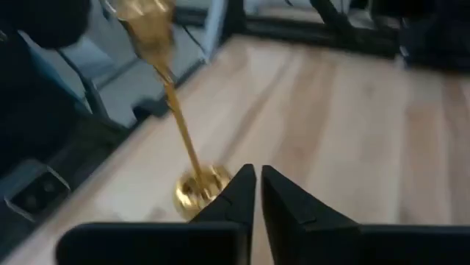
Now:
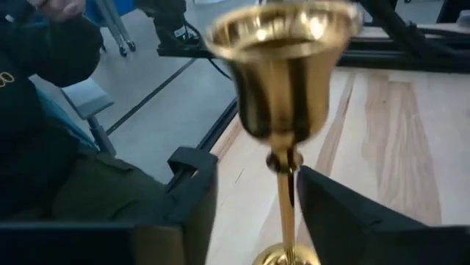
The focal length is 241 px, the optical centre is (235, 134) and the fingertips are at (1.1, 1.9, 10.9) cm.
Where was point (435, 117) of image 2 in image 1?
[343, 90]
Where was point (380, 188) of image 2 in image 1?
[284, 133]
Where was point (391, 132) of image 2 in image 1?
[307, 98]
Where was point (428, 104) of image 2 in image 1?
[342, 80]
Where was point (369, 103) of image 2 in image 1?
[300, 75]
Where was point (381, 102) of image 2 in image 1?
[309, 75]
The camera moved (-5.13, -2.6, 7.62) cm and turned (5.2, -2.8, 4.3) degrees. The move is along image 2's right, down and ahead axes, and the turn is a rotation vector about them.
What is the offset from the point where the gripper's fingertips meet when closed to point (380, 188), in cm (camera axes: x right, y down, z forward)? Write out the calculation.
Same point in image 1: (284, 133)
Lens distortion: small
With the camera's turn undone = (284, 133) rotated by (-5.2, 2.8, -4.3) degrees = (297, 151)
Parallax in x = 297 − 380 = -83 px
Pixels from centre = 297 − 235 = 62 px
Depth = (focal length × move right − pixels from centre × move ahead) / parallax = (241 × (-5.13) − 62 × 7.62) / (-83) = (-1236.33 − 472.44) / (-83) = -1708.77 / (-83) = 20.6 cm
Right of the camera = (x − centre x) × depth / focal length = (380 − 235) × 20.6 / 241 = 12.4 cm
Down from the camera = (y − centre y) × depth / focal length = (188 − 134) × 20.6 / 241 = 4.6 cm
Offset = (right, down, depth) − fingertips = (12.4, 4.6, 20.6) − (1.1, 1.9, 10.9) = (11.3, 2.7, 9.7) cm
Between the fingers? no
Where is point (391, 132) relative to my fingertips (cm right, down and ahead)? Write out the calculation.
Same point in image 1: (307, 98)
Lens distortion: small
With the camera's turn undone = (307, 98) rotated by (-5.2, 2.8, -4.3) degrees = (317, 114)
Parallax in x = 317 − 391 = -74 px
Pixels from centre = 317 − 235 = 82 px
Depth = (focal length × move right − pixels from centre × move ahead) / parallax = (241 × (-5.13) − 82 × 7.62) / (-74) = (-1236.33 − 624.84) / (-74) = -1861.17 / (-74) = 25.2 cm
Right of the camera ≈ 16.5 cm
Down from the camera ≈ -0.2 cm
Offset = (right, down, depth) − fingertips = (16.5, -0.2, 25.2) − (1.1, 1.9, 10.9) = (15.4, -2.1, 14.3) cm
Between the fingers? no
